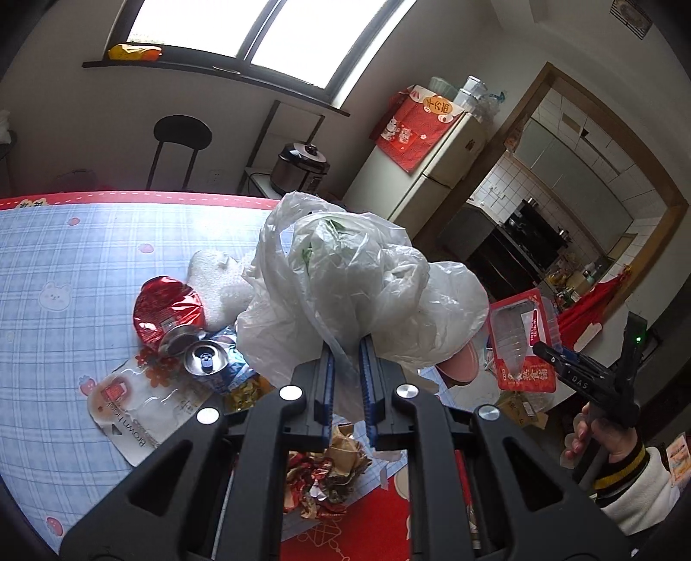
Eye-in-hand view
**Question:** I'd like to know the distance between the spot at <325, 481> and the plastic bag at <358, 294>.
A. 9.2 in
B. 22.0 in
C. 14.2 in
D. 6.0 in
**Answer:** A

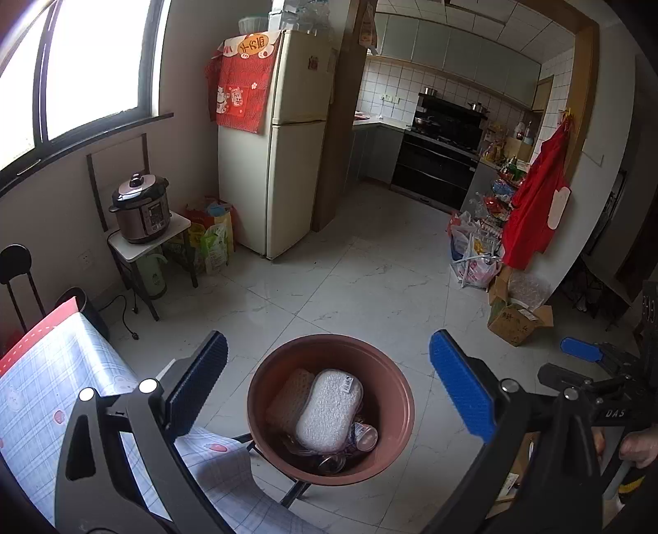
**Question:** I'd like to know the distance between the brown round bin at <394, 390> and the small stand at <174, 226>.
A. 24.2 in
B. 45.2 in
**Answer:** B

